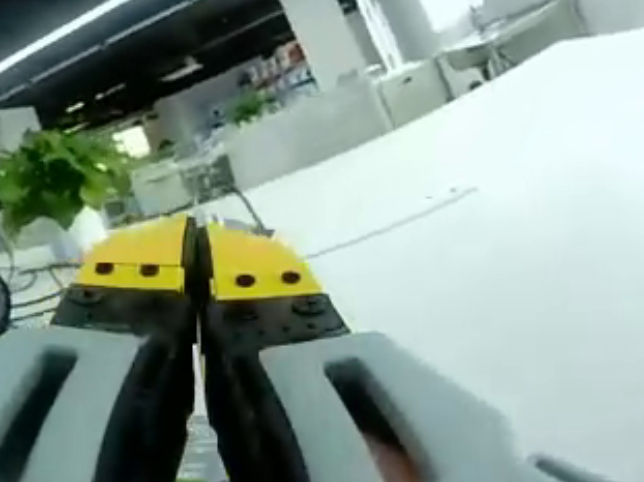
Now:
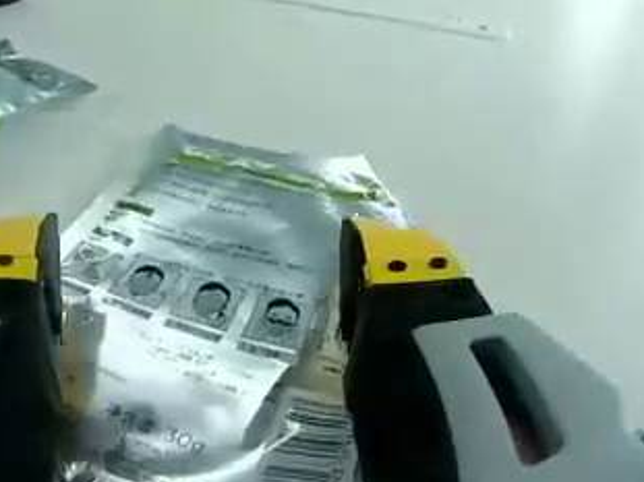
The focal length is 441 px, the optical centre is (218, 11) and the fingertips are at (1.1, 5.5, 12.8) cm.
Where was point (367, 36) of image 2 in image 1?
[381, 253]
